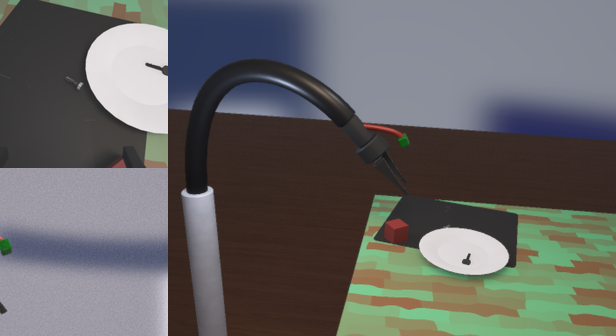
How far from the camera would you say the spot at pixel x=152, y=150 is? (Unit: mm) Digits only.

230

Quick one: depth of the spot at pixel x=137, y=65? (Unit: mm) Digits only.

296

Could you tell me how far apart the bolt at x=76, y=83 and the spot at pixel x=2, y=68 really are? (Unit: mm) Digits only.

136

